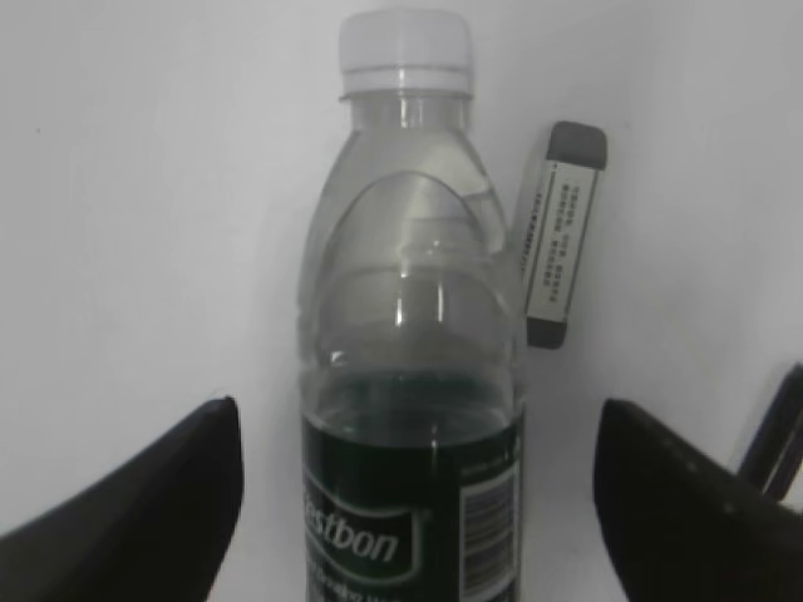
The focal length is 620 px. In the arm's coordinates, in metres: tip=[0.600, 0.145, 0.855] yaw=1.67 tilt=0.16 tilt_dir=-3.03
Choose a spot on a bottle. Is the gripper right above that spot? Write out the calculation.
Bottle: at (410, 319)
Where the gripper would land: (414, 414)
Error right in the picture ~ -0.001 m
Error up in the picture ~ 0.021 m
Picture right, in the arm's axes = (cos(yaw), sin(yaw)) = (cos(1.67), sin(1.67)) = (-0.099, 0.995)
Picture up, in the arm's axes = (-sin(yaw), cos(yaw)) = (-0.995, -0.099)
Move = error right * picture right + error up * picture up = -0.001 * (-0.099, 0.995) + 0.021 * (-0.995, -0.099) = (-0.021, -0.003) m
Target = tip + move = (0.600, 0.145) + (-0.021, -0.003) = (0.579, 0.142) m
Distance to move = sqrt((-0.021)**2 + (-0.003)**2) = 0.021 m
Lined up (within 0.02 m)? 0.021 >= 0.02, so no
